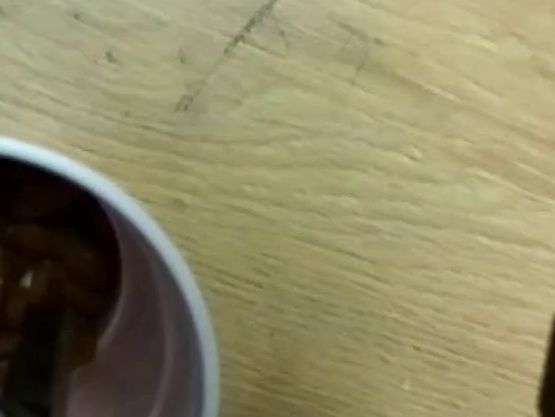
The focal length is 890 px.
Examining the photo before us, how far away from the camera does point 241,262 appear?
286mm

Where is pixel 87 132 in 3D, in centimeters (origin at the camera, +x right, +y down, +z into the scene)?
(-5.8, -2.3, 26.7)

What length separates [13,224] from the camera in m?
0.246

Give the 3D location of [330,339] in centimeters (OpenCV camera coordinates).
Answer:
(1.6, 4.3, 29.8)

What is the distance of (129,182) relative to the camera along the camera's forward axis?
27.3 centimetres

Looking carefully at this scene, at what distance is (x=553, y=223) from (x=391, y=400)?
77 millimetres

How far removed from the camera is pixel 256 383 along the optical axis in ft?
0.966

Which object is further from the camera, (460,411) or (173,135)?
(460,411)

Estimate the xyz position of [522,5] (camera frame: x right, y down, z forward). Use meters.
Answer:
(0.072, -0.061, 0.291)

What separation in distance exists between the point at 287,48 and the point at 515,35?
70 millimetres

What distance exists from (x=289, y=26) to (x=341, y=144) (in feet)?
0.131

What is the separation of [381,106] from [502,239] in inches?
2.36

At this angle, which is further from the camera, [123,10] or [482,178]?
[482,178]

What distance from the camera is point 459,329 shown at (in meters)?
0.307

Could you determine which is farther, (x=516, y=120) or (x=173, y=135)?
(x=516, y=120)

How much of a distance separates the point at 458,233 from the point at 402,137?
0.037 m

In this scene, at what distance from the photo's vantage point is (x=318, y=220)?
0.289 metres

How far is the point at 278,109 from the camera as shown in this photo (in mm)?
280

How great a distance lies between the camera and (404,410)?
1.011 ft

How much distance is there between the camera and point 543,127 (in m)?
0.300
